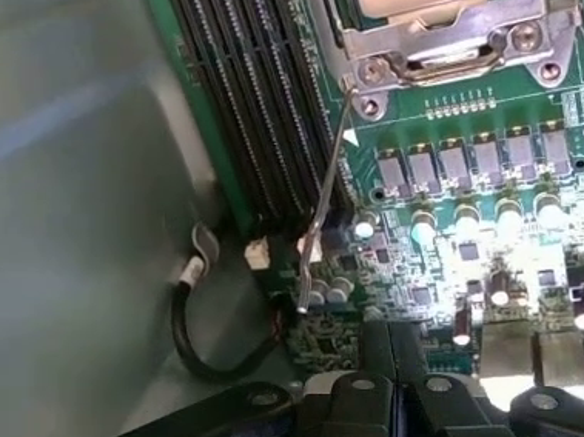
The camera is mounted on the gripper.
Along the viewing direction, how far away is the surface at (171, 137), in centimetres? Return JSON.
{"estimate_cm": 21.6}
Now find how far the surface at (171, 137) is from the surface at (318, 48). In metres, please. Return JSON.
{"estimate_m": 0.062}
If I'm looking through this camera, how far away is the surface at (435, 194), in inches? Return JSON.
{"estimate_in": 8.0}
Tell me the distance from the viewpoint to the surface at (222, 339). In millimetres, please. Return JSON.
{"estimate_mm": 221}
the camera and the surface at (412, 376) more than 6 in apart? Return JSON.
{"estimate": false}
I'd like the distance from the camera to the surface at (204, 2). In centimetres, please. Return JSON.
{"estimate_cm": 19.2}
